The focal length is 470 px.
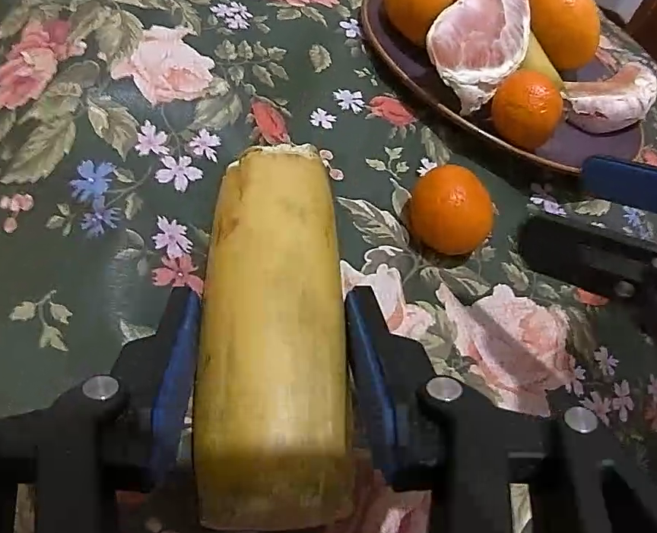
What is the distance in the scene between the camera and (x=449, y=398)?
8.1 centimetres

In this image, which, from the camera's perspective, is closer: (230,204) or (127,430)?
(127,430)

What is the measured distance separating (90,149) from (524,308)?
0.556 ft

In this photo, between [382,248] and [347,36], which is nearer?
[382,248]

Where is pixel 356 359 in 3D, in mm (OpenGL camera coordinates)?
(6, -20, -100)

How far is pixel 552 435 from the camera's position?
0.244ft

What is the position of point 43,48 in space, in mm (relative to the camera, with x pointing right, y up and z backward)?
(-124, 91, -160)

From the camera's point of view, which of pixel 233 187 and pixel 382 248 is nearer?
pixel 233 187

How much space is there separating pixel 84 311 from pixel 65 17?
0.144m

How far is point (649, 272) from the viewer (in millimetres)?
102

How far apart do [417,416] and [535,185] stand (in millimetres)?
174

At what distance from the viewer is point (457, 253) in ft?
0.585

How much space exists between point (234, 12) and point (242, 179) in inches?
4.95

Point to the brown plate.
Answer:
[609, 149]

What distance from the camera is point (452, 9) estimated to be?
0.601 feet

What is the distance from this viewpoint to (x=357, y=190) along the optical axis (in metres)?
0.177

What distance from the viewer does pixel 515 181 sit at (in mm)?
212

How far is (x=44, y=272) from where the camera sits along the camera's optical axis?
0.120m
